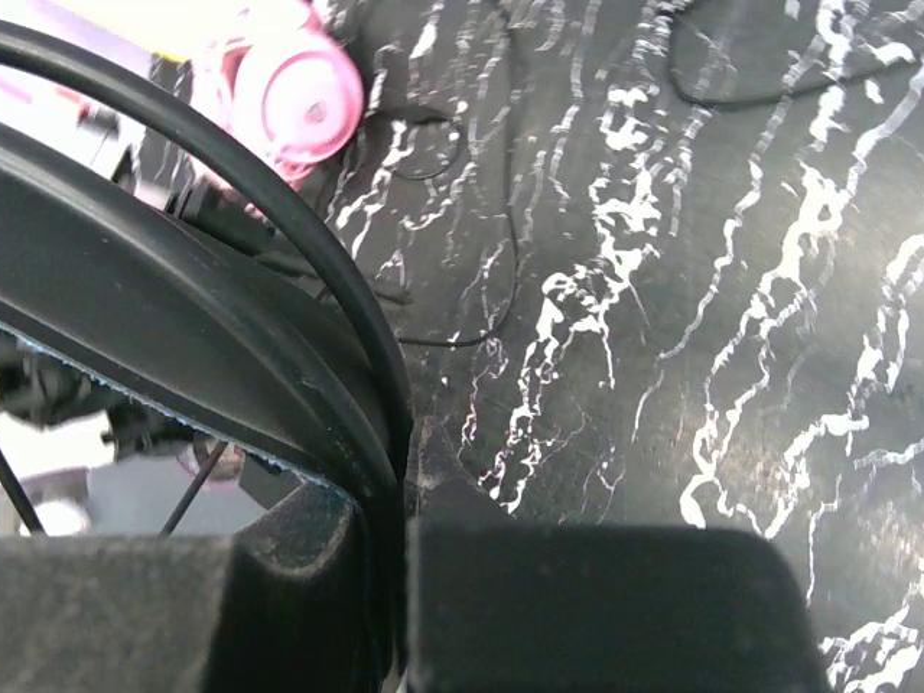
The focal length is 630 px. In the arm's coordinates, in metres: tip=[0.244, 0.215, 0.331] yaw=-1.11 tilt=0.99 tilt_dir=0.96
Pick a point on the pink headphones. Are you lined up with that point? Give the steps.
Pink headphones: at (275, 72)
Going straight down, the gripper lands at: (702, 359)
Error right in the image: about -0.286 m
Error up in the image: about 0.218 m
Image right, in the arm's axes = (cos(yaw), sin(yaw)) = (cos(-1.11), sin(-1.11)) = (0.445, -0.896)
Image up, in the arm's axes = (-sin(yaw), cos(yaw)) = (0.896, 0.445)
Move = error right * image right + error up * image up = -0.286 * (0.445, -0.896) + 0.218 * (0.896, 0.445) = (0.068, 0.353) m
Target = tip + move = (0.244, 0.215) + (0.068, 0.353) = (0.312, 0.568) m
Distance to move = sqrt(0.068^2 + 0.353^2) = 0.359 m
Lined up (within 0.02 m)? 0.359 >= 0.02, so no
